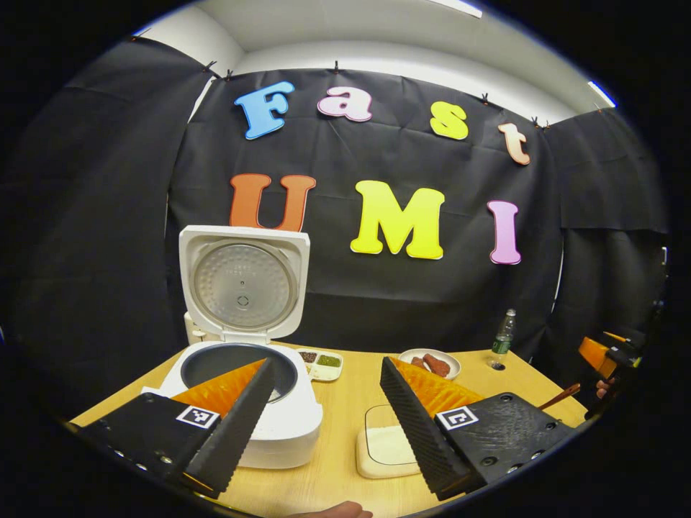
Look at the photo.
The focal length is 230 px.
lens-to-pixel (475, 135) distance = 31.5 inches.
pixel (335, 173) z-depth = 30.9 inches.
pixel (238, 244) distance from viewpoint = 13.1 inches.
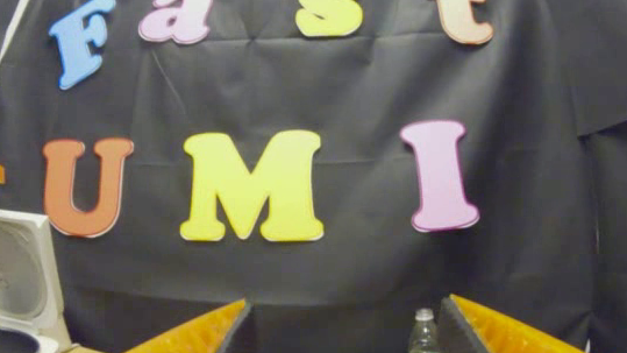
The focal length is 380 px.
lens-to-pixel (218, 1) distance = 40.3 inches.
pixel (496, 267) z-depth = 33.7 inches.
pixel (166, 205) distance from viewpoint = 35.9 inches.
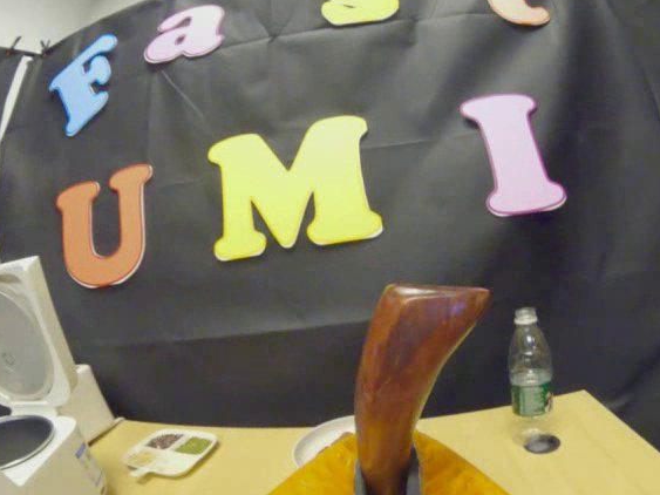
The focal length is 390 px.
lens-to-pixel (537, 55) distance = 27.6 inches.
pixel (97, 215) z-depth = 31.8 inches.
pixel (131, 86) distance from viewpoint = 32.6 inches.
